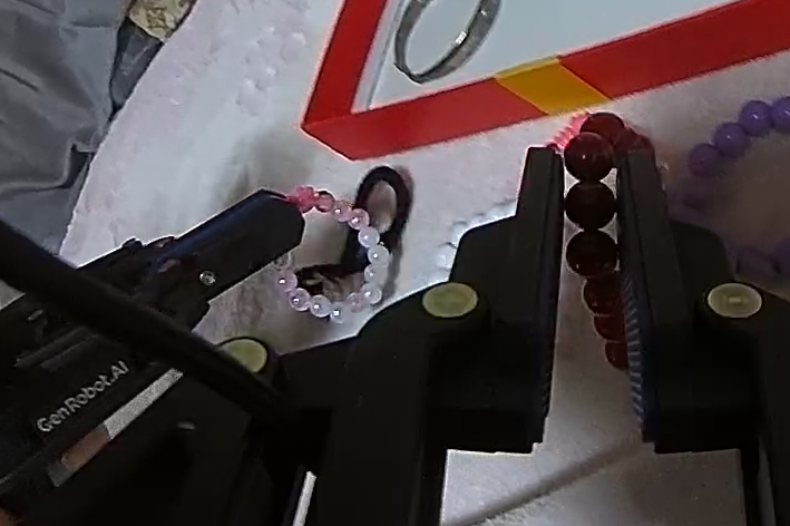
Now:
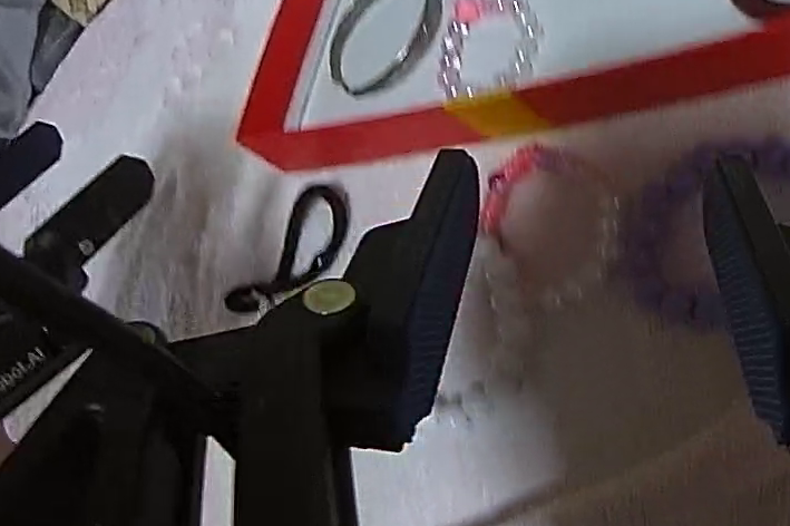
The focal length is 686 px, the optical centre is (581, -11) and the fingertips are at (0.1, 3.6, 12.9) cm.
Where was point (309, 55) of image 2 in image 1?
[374, 46]
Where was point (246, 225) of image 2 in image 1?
[314, 212]
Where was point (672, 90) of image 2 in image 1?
[717, 53]
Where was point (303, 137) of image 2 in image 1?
[367, 124]
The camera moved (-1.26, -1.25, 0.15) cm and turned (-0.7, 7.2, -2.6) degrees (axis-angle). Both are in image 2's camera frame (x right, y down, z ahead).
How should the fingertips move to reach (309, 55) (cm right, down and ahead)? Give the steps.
Match in image 1: (374, 46)
Lens distortion: too large to triangulate
Estimated depth ~ 30.7 cm
Right of the camera ~ -13.0 cm
Down from the camera ~ 3.1 cm
From the fingertips = (right, down, depth) - fingertips = (-13.0, 3.1, 30.7) - (0.1, 3.6, 12.9) = (-13.1, -0.5, 17.8) cm
Is that point where the fingertips would close? no
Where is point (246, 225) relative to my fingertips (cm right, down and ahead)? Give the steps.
Match in image 1: (314, 212)
Lens distortion: too large to triangulate
Estimated depth ~ 27.4 cm
Right of the camera ~ -15.3 cm
Down from the camera ~ 10.8 cm
From the fingertips = (right, down, depth) - fingertips = (-15.3, 10.8, 27.4) - (0.1, 3.6, 12.9) = (-15.4, 7.2, 14.5) cm
Is that point where the fingertips would close? no
